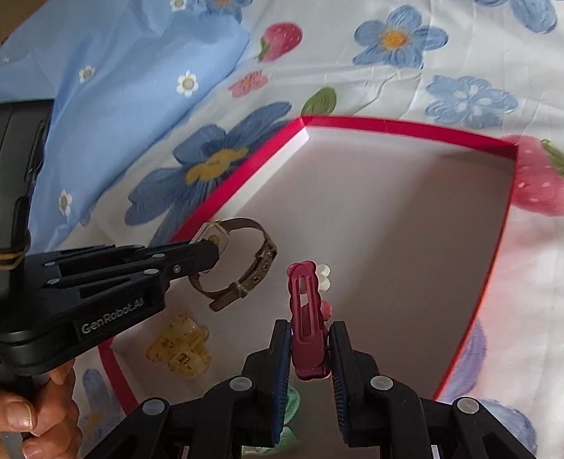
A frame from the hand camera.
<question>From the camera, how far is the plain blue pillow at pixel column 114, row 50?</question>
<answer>approximately 20.2 inches</answer>
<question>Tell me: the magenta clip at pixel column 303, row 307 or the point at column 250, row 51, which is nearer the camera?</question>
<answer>the magenta clip at pixel column 303, row 307</answer>
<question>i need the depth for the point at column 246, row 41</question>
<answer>approximately 21.1 inches</answer>
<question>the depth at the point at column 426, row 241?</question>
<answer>approximately 6.4 inches</answer>
